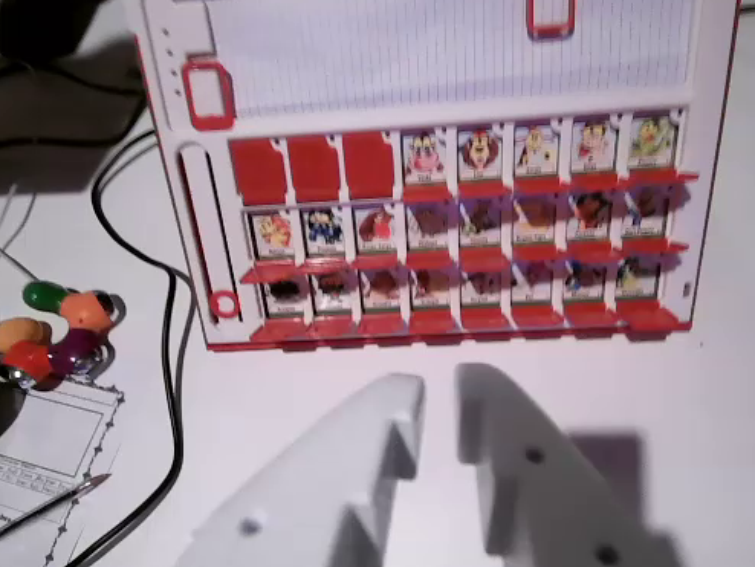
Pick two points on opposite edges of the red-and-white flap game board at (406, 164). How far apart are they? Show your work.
Actual span ~ 30.5 cm
Edge pixels: (164, 164), (714, 164)
Span in pixels = 714 - 164 = 550 px
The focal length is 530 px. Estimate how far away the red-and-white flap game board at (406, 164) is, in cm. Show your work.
Distance = focal length * actual span / span in pixels = 530 * 30.5 / 550 = 29.4 cm
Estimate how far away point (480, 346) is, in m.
0.341
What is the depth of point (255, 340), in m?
0.337
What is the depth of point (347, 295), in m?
0.333
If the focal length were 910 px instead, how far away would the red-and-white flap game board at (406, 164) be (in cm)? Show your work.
Distance = focal length * actual span / span in pixels = 910 * 30.5 / 550 = 50.5 cm
